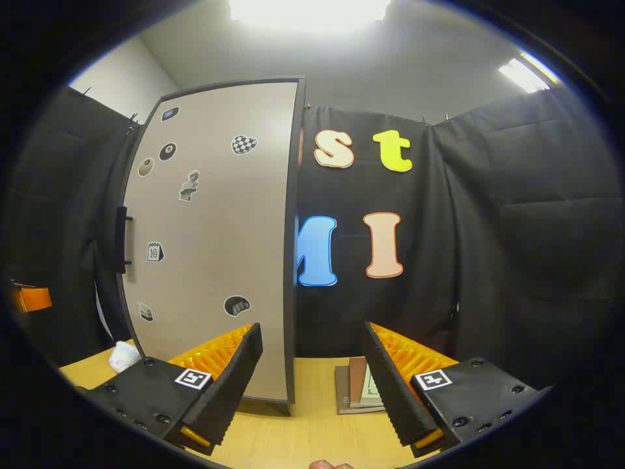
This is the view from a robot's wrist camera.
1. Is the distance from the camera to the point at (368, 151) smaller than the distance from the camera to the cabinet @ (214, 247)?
No.
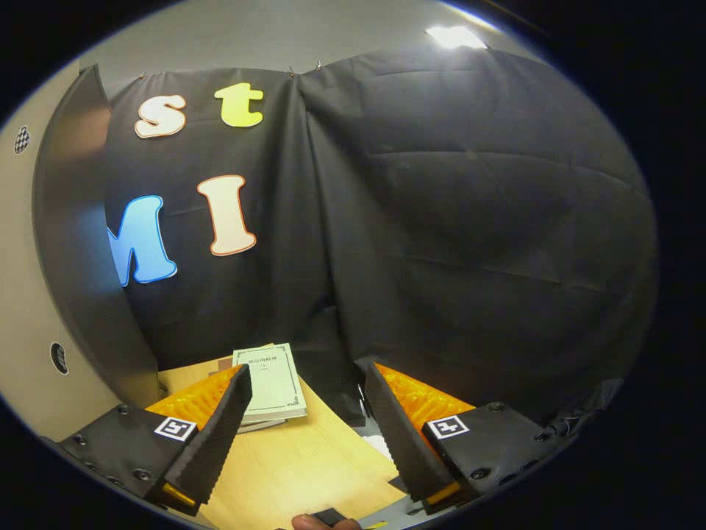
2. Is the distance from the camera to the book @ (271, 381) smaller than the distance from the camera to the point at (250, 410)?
No.
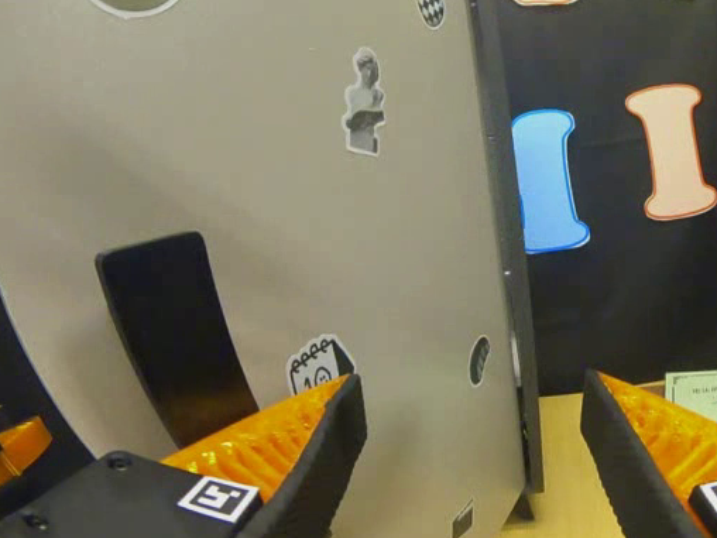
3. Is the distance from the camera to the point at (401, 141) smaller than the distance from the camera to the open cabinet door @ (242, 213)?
No.
